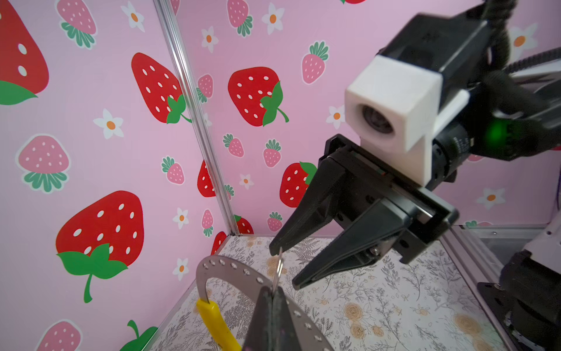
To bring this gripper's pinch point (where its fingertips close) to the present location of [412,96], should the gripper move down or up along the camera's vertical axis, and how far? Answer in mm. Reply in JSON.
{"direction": "up", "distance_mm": 84}

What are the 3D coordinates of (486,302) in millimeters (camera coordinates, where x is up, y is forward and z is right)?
(-218, 390, 430)

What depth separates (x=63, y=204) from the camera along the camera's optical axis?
1.256 ft

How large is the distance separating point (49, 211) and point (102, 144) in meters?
0.163

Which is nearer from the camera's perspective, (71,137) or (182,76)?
(71,137)

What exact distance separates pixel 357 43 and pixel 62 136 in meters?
0.695

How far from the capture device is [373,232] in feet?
0.407

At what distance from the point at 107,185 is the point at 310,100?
56.7 cm

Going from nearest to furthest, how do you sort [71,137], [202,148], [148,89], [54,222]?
[54,222] < [71,137] < [148,89] < [202,148]

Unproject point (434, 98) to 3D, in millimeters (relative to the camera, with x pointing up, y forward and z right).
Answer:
(33, 80, 66)

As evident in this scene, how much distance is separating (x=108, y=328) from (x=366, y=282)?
0.610 m

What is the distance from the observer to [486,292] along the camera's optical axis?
404mm

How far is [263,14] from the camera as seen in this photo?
54.8cm

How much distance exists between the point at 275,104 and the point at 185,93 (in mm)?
327

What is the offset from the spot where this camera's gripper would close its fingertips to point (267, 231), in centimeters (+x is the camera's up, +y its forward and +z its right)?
(-13.5, 74.2, -2.0)

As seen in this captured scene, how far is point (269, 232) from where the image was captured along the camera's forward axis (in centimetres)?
83.4

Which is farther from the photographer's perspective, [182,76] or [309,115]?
[182,76]

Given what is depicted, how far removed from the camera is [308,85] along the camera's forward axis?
1.893 feet

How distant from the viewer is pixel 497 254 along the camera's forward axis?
501 mm

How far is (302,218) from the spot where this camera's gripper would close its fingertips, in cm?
6.2

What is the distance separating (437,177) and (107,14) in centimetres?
74.4

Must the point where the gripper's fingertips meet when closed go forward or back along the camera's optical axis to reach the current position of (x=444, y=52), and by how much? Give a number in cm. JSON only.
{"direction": "back", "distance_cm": 1.7}

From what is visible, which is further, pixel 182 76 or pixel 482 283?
pixel 182 76

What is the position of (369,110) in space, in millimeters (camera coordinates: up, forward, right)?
(35, 99, 50)

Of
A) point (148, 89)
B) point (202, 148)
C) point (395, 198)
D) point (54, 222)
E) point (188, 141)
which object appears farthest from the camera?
point (202, 148)

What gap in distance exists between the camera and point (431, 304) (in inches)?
16.57

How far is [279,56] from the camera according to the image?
0.572 m
